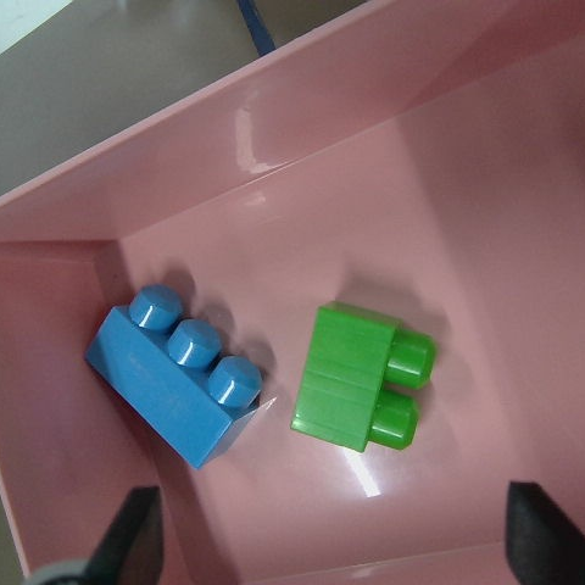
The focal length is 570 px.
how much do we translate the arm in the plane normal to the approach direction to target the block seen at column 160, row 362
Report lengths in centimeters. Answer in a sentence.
Shift it 8.2 centimetres left and 0.3 centimetres up.
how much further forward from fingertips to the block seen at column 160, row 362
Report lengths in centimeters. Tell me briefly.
15.0 centimetres ahead.
